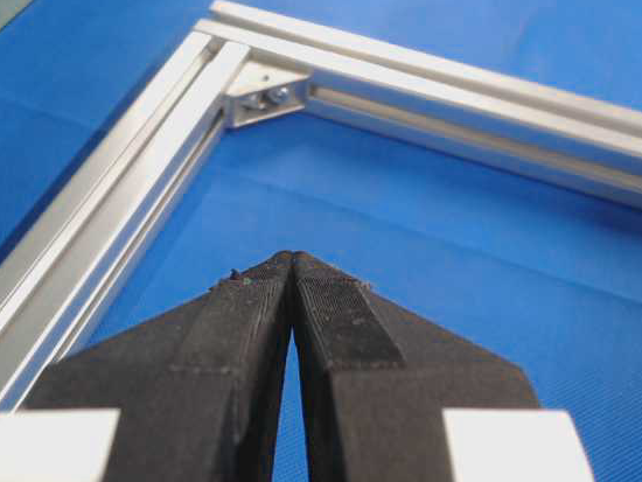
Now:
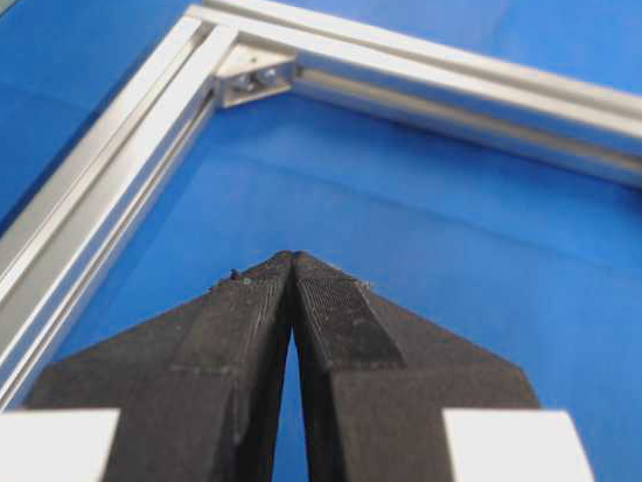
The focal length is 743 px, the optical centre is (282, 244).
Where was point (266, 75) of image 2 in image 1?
[279, 93]
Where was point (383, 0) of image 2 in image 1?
[398, 16]
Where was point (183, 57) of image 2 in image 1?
[192, 74]
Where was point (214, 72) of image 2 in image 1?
[224, 91]
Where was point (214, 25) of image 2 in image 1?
[224, 41]
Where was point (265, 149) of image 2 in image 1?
[277, 170]
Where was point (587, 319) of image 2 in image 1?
[615, 353]
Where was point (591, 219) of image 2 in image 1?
[617, 247]
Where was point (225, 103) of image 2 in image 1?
[236, 122]
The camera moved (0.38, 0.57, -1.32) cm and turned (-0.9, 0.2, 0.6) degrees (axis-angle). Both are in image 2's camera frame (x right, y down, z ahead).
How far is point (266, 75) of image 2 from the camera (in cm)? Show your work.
Match in image 1: (279, 93)
Lens distortion: small
Without the rotation = (279, 93) rotated by (0.9, -0.2, -0.6) degrees = (275, 81)
Disparity in x = 275 - 266 = 9 px, too small to triangulate
Depth ≈ 35.3 cm
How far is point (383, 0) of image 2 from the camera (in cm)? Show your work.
Match in image 1: (398, 16)
Lens distortion: small
Without the rotation = (398, 16) rotated by (0.9, -0.2, -0.6) degrees = (393, 2)
Disparity in x = 393 - 383 = 10 px
Pixels from centre = 393 - 282 = 111 px
Depth = (focal length · move right - pixels from centre · move ahead) / disparity = (743 · 0.38 - 111 · (-1.32)) / 10 = (282.34 - (-146.52)) / 10 = 428.86 / 10 = 42.9 cm
